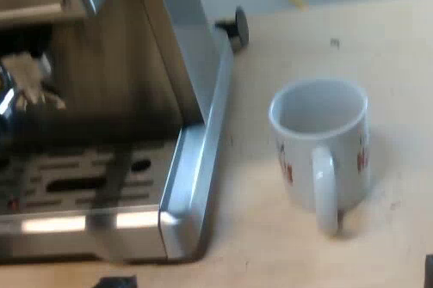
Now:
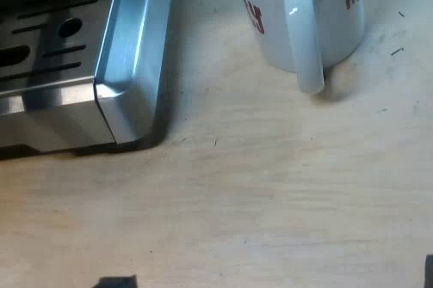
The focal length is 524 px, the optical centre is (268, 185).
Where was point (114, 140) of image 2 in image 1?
[165, 255]
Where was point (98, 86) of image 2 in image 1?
[162, 213]
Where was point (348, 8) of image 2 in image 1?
[359, 171]
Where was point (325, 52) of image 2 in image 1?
[339, 201]
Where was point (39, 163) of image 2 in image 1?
[97, 269]
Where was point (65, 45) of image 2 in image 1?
[137, 178]
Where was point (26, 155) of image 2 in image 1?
[86, 261]
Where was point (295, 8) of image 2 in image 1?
[321, 172]
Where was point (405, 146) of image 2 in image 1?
[401, 281]
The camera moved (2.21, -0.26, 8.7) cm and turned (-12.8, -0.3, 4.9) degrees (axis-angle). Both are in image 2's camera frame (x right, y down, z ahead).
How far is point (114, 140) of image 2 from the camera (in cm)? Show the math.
Same point in image 1: (165, 255)
Lens distortion: small
Corrected for the turn = (165, 255) rotated by (12.8, 0.3, -4.9) degrees = (170, 146)
Shift in x = 170 - 114 = 56 px
Pixels from centre = 170 - 268 = -98 px
Depth = (focal length * move right - pixels from centre * move ahead) / shift = (524 * 2.21 - (-98) * 8.7) / 56 = (1158.04 - (-852.6)) / 56 = 2010.64 / 56 = 35.9 cm
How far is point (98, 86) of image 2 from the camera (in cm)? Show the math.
Same point in image 1: (162, 213)
Lens distortion: small
Corrected for the turn = (162, 213) rotated by (12.8, 0.3, -4.9) degrees = (161, 104)
Shift in x = 161 - 98 = 63 px
Pixels from centre = 161 - 268 = -107 px
Depth = (focal length * move right - pixels from centre * move ahead) / shift = (524 * 2.21 - (-107) * 8.7) / 63 = (1158.04 - (-930.9)) / 63 = 2088.94 / 63 = 33.2 cm
